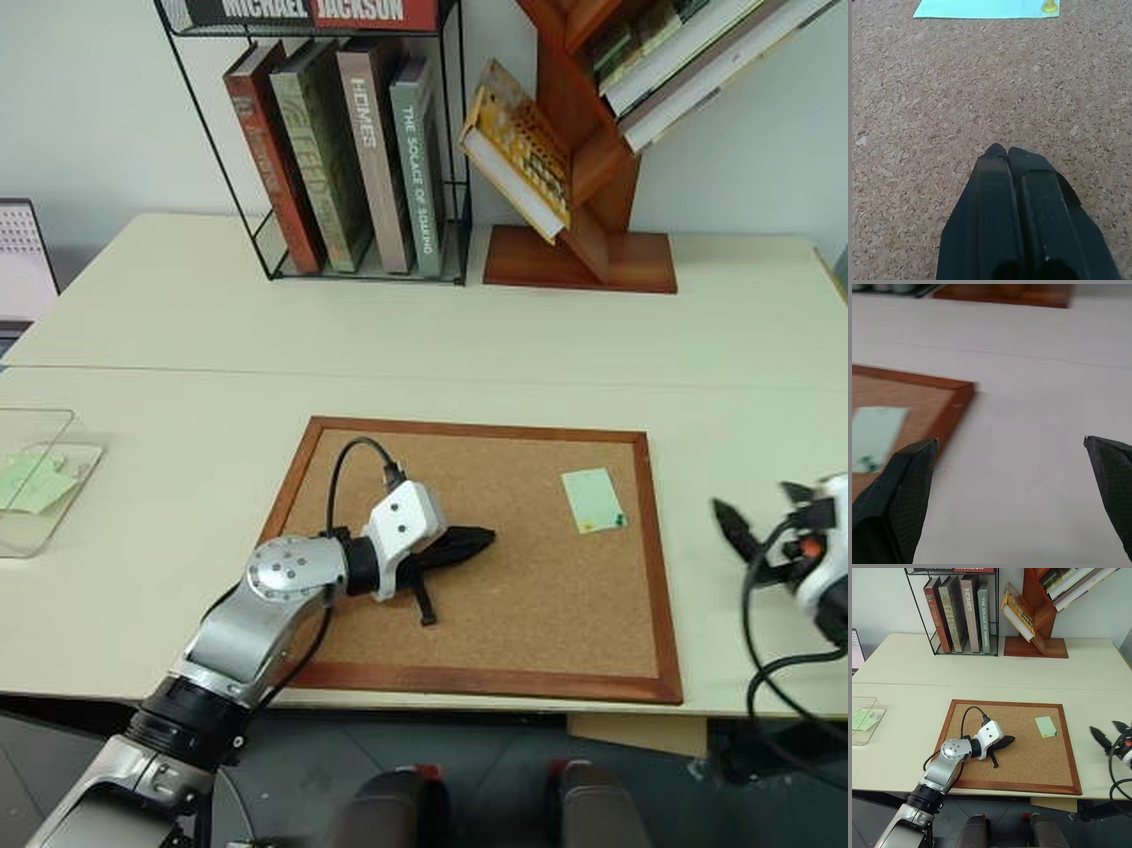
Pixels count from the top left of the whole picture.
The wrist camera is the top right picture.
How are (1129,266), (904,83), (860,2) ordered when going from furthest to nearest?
(860,2)
(904,83)
(1129,266)

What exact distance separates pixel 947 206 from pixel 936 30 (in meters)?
0.099

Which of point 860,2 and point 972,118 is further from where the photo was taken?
point 860,2

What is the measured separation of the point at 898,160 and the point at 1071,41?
9.1cm

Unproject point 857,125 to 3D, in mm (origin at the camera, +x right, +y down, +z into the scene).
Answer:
(-53, -6, 127)

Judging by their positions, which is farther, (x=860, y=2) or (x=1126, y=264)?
(x=860, y=2)

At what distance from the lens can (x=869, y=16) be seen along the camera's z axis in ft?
0.590

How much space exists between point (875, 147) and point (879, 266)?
0.144 feet

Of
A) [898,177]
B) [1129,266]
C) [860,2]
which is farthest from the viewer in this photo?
[860,2]

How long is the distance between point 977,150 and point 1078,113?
39mm

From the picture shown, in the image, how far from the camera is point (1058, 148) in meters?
0.111

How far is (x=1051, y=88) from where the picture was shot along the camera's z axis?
0.423ft

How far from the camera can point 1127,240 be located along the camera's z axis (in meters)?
0.090

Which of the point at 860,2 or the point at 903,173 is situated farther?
the point at 860,2

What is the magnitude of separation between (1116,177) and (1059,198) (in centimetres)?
3.6

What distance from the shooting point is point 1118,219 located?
0.094 meters

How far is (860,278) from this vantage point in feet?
0.294

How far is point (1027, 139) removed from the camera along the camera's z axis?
0.375ft

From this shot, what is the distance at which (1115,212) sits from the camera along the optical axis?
9.5 cm

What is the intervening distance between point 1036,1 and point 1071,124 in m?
0.086

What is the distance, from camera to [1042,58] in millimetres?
141

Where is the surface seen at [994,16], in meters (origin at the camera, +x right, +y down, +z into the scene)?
(0.001, -0.063, 0.165)

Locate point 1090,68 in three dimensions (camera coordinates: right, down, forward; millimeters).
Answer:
(40, -29, 134)
